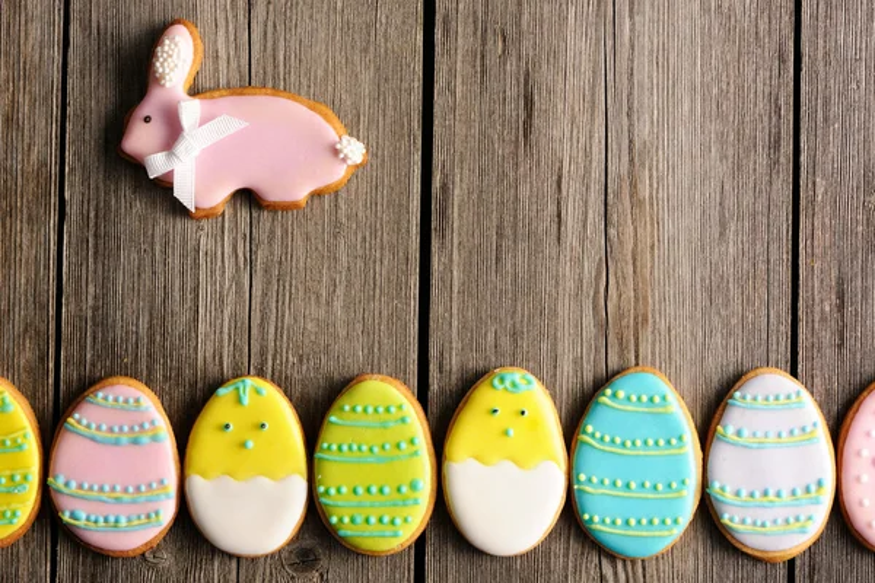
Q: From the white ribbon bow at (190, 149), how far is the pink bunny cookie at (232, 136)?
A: 1.6 cm
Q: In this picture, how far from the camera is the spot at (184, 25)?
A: 46.3 cm
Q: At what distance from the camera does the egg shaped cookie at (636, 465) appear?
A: 45.8 cm
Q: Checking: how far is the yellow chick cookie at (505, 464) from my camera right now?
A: 45.7 cm
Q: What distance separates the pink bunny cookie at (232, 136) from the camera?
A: 46.0 cm
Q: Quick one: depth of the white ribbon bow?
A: 45.6 cm
